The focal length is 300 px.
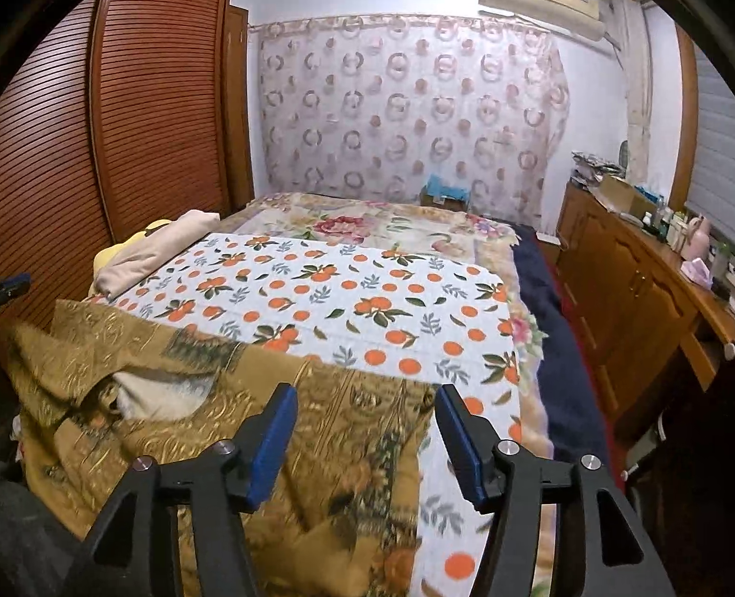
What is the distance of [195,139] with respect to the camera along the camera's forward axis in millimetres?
1056

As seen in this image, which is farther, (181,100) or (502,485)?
(181,100)

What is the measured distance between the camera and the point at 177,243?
1.560 ft

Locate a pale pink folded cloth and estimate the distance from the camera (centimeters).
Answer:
(152, 246), 43.2 centimeters

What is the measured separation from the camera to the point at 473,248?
112.2cm

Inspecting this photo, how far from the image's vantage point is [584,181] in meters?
1.457

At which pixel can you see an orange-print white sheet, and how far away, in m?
(349, 304), 0.346 m

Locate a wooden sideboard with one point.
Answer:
(636, 286)

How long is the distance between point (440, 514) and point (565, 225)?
219.2 cm

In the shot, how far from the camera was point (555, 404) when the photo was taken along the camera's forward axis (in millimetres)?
516

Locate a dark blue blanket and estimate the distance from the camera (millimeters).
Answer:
(555, 324), 737 millimeters

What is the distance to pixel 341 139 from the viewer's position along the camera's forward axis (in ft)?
6.518

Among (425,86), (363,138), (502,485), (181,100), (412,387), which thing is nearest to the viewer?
(502,485)

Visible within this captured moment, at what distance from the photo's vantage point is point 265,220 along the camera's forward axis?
4.153 ft

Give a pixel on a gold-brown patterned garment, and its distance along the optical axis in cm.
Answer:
(215,391), 21.6 cm

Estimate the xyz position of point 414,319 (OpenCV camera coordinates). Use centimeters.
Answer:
(5.2, 2.4, 32.8)

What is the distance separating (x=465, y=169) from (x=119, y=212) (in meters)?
2.038

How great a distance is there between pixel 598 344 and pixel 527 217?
1094mm

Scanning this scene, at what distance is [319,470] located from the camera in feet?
0.521

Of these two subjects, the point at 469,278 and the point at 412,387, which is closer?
the point at 412,387

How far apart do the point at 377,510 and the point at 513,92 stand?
2.232 metres

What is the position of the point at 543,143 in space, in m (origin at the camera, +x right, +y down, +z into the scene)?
(1.197, -1.082, 1.569)
